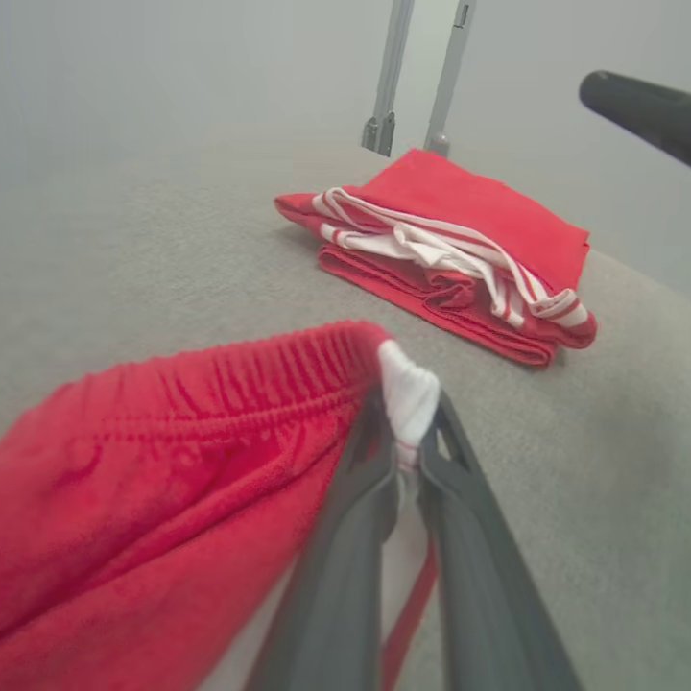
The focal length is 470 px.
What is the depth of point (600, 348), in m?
0.290
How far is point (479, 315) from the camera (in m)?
0.257
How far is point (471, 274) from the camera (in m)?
0.253
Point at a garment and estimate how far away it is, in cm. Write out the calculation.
Location: (439, 238)
Opposite edges: (335, 188), (593, 316)
Size in pixels = √((593 − 335)² + (316 − 188)²) = 288 px
Real size ≈ 15.1 cm
Depth = focal length × real size / size in pixels = 470 × 15.1 / 288 = 24.6 cm
